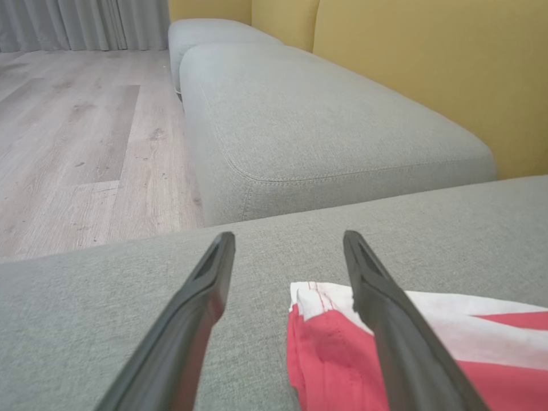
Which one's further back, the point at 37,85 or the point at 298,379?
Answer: The point at 37,85
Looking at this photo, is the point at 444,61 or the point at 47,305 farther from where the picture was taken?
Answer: The point at 444,61
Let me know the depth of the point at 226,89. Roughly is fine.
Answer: 666 mm
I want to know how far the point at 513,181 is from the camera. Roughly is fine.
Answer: 380 mm
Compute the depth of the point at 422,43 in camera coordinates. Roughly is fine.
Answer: 742 mm
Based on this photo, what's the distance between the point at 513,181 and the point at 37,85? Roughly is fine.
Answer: 2421 mm
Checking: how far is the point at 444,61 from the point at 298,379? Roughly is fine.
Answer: 820 mm
